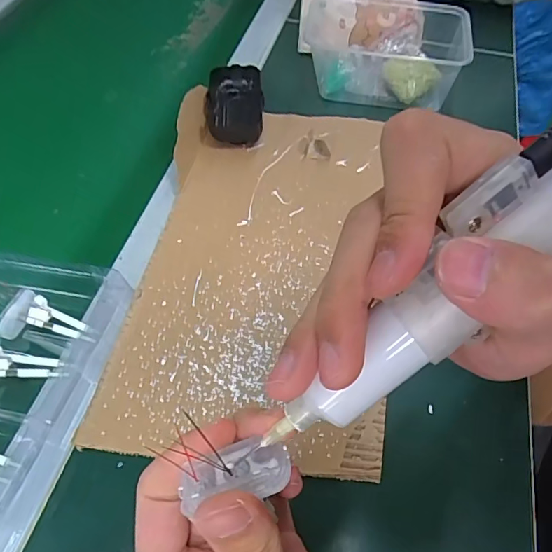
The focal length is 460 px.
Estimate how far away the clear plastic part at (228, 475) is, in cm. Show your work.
Endpoints: (179, 490), (290, 460)
True size ≈ 3.9 cm
Size in the image = √((290 − 179)² + (490 − 460)²) = 115 px
Depth = focal length × true size / size in the image = 460 × 3.9 / 115 = 15.6 cm
